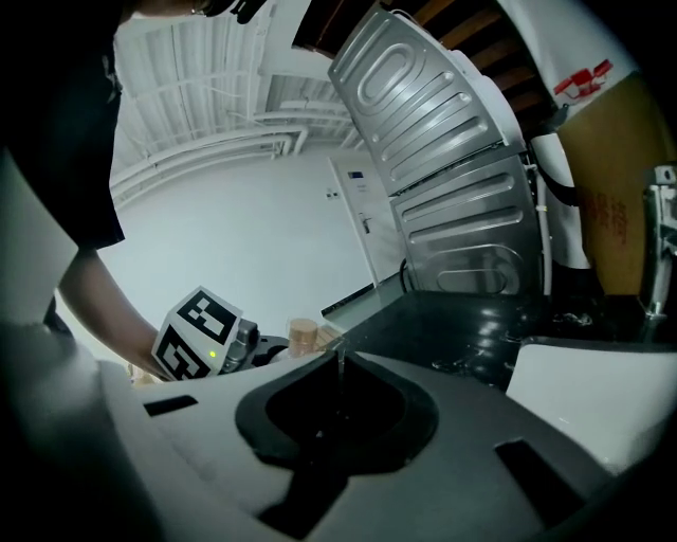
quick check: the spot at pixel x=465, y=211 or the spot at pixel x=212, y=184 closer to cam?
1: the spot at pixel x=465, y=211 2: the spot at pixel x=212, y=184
1

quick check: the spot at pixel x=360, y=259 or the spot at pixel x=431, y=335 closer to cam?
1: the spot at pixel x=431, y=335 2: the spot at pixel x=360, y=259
1

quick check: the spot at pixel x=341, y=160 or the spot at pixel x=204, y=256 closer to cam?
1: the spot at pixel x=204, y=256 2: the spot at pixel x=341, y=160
1

